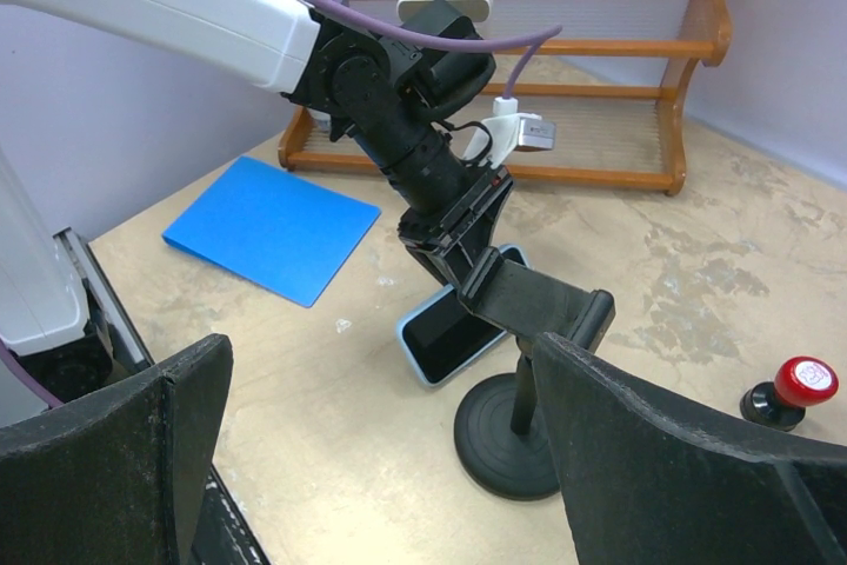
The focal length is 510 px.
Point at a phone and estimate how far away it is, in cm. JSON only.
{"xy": [445, 336], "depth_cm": 50.0}
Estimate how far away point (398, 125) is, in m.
0.375
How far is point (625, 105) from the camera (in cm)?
68.2
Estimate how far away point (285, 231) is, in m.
0.621
